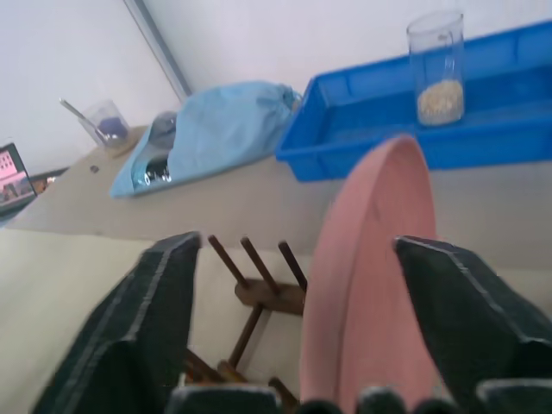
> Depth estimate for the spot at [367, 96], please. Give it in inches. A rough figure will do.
The depth is 21 in.
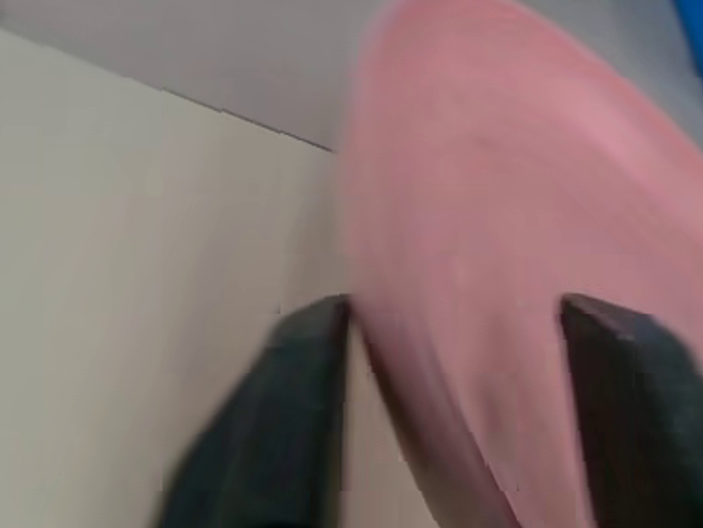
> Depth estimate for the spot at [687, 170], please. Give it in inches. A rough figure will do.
The depth is 9 in.
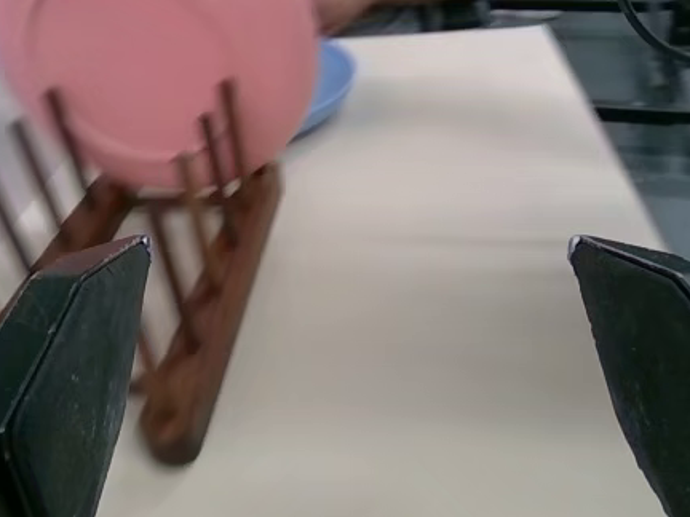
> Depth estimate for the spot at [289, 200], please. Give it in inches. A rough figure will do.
The depth is 16 in.
